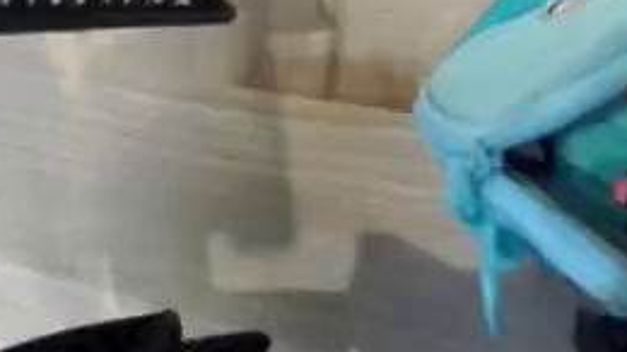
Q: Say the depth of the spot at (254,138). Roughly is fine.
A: around 13 inches
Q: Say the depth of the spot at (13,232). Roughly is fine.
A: around 16 inches
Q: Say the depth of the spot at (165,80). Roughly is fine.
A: around 14 inches
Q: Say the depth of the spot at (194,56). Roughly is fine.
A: around 14 inches
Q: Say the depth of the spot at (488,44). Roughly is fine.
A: around 10 inches
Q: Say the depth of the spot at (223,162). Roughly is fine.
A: around 14 inches
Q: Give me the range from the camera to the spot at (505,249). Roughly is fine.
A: around 9 inches
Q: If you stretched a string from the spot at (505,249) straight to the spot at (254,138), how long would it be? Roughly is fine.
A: around 5 inches
